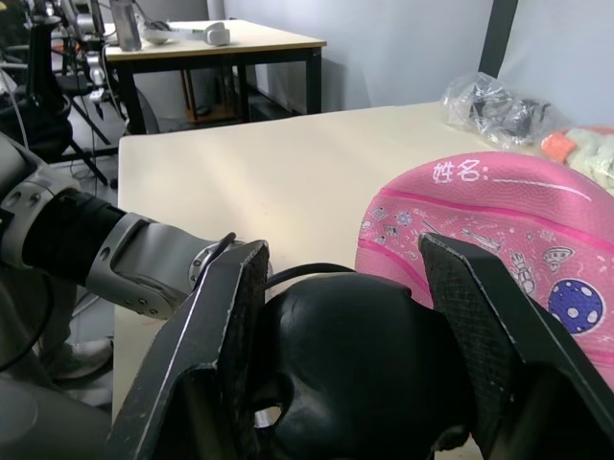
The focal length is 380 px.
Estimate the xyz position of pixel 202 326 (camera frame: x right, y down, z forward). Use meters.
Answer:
(-0.017, 0.016, 0.062)

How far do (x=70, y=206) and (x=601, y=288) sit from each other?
0.290 m

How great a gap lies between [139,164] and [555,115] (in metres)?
0.678

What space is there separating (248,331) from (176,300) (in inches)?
6.67

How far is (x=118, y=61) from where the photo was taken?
1.134 m

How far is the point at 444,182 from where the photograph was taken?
21.8 cm

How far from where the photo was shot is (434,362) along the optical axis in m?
0.070

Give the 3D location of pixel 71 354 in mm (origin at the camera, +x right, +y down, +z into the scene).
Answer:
(-601, 325, 937)

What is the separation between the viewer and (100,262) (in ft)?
0.727

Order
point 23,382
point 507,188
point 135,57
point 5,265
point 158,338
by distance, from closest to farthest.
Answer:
point 158,338 → point 507,188 → point 5,265 → point 23,382 → point 135,57

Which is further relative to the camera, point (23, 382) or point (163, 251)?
point (23, 382)

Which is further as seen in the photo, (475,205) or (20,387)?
(20,387)

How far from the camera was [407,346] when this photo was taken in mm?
70

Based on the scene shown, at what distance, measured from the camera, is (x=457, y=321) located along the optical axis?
0.076 metres

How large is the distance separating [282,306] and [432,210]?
163 millimetres

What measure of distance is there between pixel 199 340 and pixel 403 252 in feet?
0.589

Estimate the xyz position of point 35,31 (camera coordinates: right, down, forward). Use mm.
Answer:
(-955, -688, 1293)

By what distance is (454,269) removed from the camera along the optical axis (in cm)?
7.7

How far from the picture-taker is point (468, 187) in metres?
0.210

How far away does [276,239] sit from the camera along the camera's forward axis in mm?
398

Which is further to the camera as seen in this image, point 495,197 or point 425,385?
point 495,197

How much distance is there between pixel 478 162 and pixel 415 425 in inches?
7.23

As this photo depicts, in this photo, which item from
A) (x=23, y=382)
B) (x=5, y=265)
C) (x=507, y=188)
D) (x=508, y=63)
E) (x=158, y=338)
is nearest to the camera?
(x=158, y=338)
